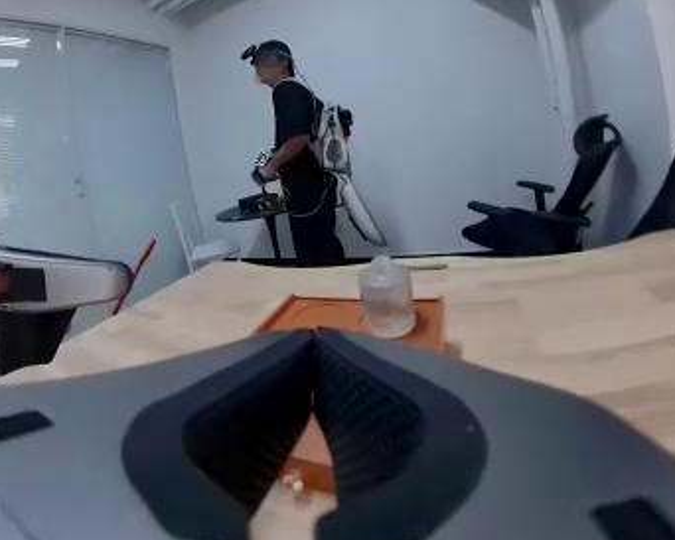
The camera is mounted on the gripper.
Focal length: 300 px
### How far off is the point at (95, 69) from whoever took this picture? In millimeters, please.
1476 mm

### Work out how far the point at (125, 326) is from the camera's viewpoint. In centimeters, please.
60 cm

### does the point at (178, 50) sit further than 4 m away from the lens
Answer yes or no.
no

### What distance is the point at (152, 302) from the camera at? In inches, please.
28 in

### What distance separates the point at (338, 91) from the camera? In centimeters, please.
194 cm

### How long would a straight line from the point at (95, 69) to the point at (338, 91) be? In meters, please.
1.93 m

